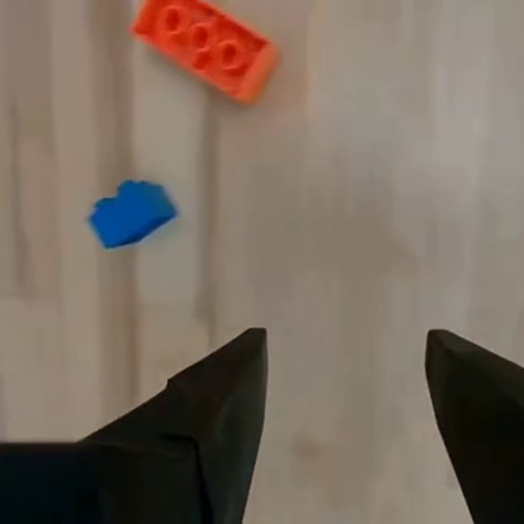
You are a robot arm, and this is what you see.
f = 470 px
Looking down the gripper's axis, the fingertips are behind the longer orange-red block located at column 185, row 28 by 15.7cm.
Distance from the claw tips to the small blue block located at column 127, row 216 is estimated at 16.7cm.
Measured left/right from the fingertips, the longer orange-red block located at column 185, row 28 sits 7.2cm to the left.
In the eye-in-hand camera, the up/down gap between the gripper's aim and the longer orange-red block located at column 185, row 28 is 8.3cm up.
